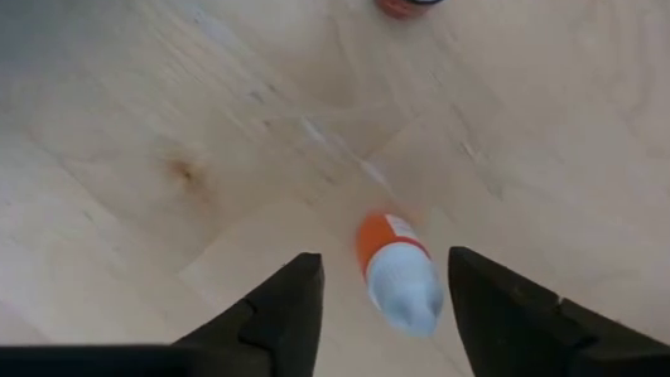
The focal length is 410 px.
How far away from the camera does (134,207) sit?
0.414 feet

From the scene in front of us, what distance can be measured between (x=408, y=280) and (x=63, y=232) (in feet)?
0.348

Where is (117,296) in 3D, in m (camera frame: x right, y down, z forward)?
(-0.070, 0.035, 0.133)

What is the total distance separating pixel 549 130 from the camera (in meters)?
0.124

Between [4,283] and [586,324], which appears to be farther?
[4,283]

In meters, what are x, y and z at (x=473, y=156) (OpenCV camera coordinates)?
(0.043, -0.010, 0.126)

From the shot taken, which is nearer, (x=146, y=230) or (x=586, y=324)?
(x=586, y=324)

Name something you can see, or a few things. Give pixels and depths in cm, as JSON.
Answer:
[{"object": "orange bottle", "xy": [398, 272], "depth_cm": 10.0}]

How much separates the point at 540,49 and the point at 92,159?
0.136 m

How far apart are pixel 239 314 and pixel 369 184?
6.9cm

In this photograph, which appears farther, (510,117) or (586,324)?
(510,117)

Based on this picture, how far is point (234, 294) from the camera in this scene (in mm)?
135

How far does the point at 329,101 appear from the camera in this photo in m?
0.120

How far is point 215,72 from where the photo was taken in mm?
117

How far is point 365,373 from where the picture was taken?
0.144 m

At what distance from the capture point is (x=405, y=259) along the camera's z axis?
10.3 centimetres

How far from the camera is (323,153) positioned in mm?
124

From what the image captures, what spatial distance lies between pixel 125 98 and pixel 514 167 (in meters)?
0.118
